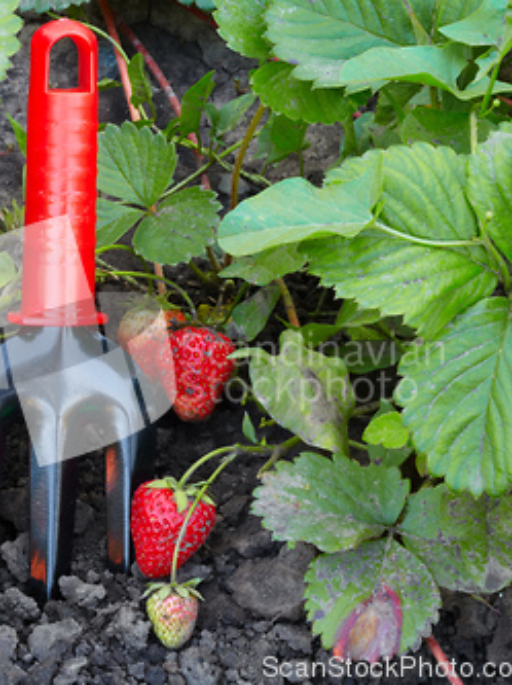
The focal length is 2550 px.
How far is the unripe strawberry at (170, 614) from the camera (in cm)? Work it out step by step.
Edges: (174, 580), (174, 650)
Actual span ≈ 2.5 cm
Span in the image = 650 - 580 = 70 px
Depth = focal length × actual span / span in the image = 2550 × 2.5 / 70 = 91.1 cm
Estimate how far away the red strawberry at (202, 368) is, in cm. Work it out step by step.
Edges: (202, 326), (202, 421)
Actual span ≈ 3.6 cm
Span in the image = 421 - 326 = 95 px
Depth = focal length × actual span / span in the image = 2550 × 3.6 / 95 = 96.6 cm
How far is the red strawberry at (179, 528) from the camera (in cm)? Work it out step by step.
Edges: (165, 477), (164, 579)
Actual span ≈ 3.7 cm
Span in the image = √((165 - 164)² + (579 - 477)²) = 102 px
Depth = focal length × actual span / span in the image = 2550 × 3.7 / 102 = 92.5 cm
